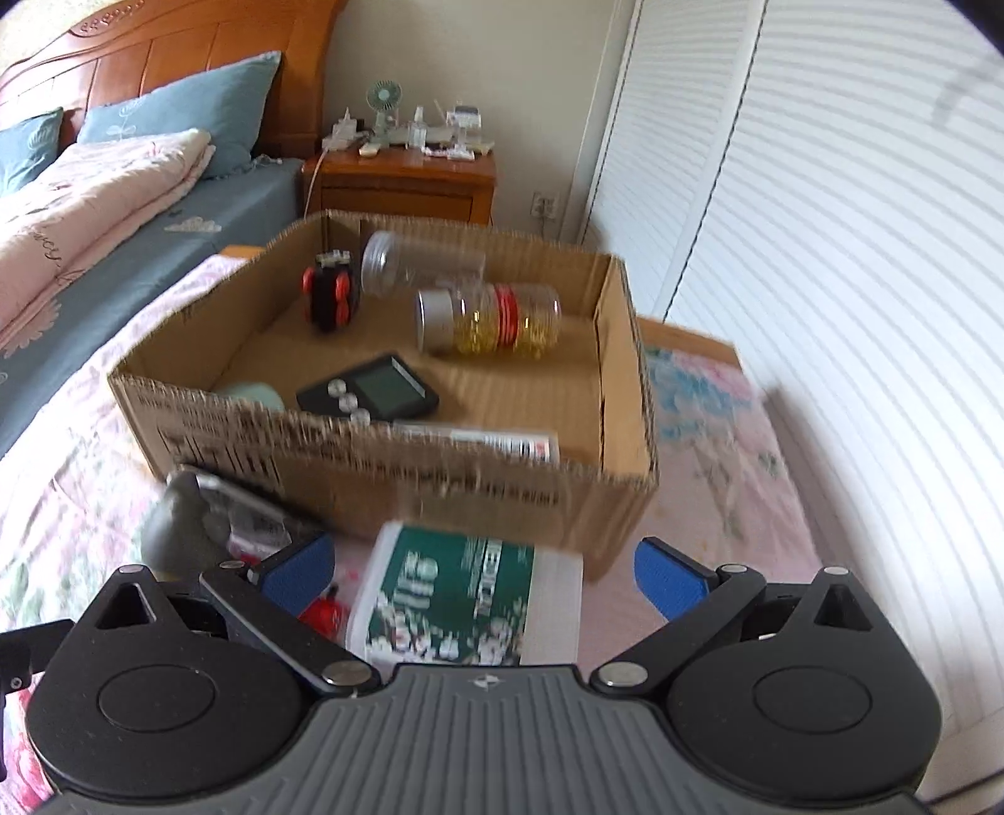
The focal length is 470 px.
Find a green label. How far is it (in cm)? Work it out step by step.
Pixel: (451, 601)
Edges: (380, 590), (527, 610)
Span in pixels = √((527 - 380)² + (610 - 590)²) = 148 px
True span ≈ 5.4 cm
Distance = focal length · true span / span in pixels = 470 · 5.4 / 148 = 17.1 cm
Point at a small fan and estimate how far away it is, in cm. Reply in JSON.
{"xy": [384, 94], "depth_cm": 99.1}
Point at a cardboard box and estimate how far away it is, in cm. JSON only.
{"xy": [587, 392], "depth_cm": 29.9}
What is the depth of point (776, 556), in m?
0.236
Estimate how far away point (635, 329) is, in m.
0.250
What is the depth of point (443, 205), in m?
1.029
